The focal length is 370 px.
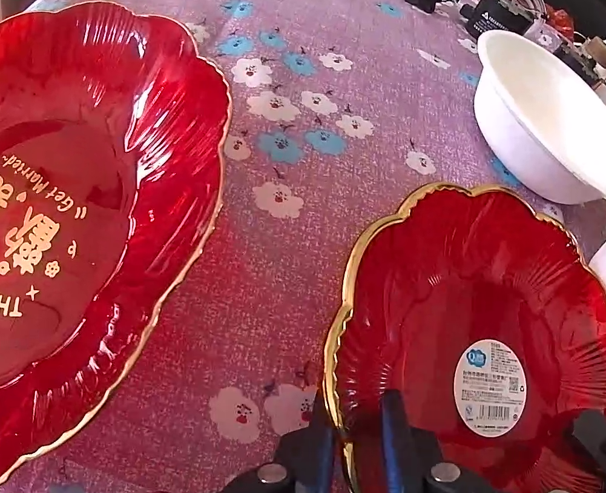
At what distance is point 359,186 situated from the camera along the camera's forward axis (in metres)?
0.174

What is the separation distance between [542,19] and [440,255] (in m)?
0.374

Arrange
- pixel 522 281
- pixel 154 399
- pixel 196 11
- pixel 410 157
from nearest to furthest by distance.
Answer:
pixel 154 399 → pixel 522 281 → pixel 410 157 → pixel 196 11

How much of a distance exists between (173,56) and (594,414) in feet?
0.805

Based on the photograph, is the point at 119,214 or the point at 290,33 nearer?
the point at 119,214

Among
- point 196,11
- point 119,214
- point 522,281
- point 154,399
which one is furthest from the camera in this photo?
point 196,11

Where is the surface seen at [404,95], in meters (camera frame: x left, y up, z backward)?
(-0.061, 0.098, -0.219)

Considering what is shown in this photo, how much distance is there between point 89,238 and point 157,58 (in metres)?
0.075

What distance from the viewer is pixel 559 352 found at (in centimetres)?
14.7

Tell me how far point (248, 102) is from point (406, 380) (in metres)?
0.151

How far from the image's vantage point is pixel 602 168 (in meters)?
0.205

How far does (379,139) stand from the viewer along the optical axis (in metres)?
0.194

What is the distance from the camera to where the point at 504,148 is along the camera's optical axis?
19.6 cm

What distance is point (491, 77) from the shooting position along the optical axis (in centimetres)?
17.2

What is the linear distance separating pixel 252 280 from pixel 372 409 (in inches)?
2.48

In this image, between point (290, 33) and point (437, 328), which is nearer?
point (437, 328)

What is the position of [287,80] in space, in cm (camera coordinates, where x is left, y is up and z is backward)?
(1.1, 9.5, -19.9)

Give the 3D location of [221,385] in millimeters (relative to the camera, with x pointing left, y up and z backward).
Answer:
(29, -46, -118)

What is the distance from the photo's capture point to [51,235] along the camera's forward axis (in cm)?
12.5

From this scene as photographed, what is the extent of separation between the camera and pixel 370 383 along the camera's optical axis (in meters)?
0.117

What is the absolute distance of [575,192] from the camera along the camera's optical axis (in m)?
0.174

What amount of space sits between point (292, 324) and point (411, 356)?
0.154 ft

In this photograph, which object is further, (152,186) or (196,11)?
(196,11)
